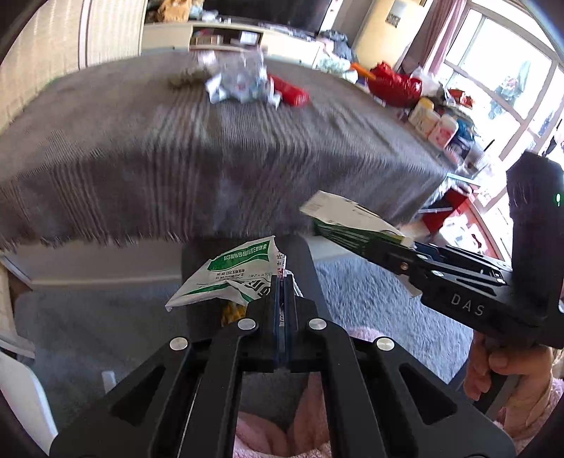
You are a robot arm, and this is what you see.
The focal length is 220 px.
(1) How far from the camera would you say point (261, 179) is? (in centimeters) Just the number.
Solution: 23.7
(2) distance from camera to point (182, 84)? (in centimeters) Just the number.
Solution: 24.6
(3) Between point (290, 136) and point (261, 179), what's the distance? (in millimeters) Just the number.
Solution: 58
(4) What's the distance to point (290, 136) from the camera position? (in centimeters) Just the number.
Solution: 22.5
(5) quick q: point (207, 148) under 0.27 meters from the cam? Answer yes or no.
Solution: Yes.
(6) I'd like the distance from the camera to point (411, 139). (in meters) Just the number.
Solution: 0.396
